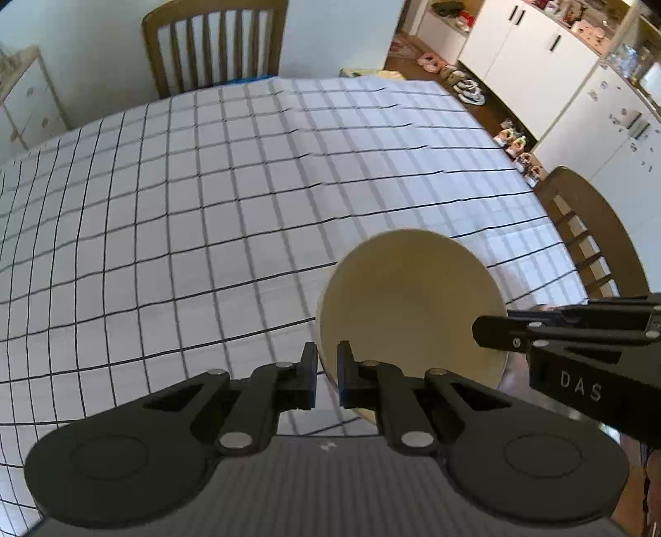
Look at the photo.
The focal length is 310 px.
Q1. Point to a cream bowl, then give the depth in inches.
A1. 409,305, 7.1 inches

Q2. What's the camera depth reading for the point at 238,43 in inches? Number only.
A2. 31.0

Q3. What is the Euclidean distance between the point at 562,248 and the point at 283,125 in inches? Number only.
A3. 17.3

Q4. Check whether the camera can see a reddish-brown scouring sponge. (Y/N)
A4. N

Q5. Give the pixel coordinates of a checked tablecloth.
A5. 207,207

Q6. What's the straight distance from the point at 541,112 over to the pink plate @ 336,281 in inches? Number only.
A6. no pink plate in this image

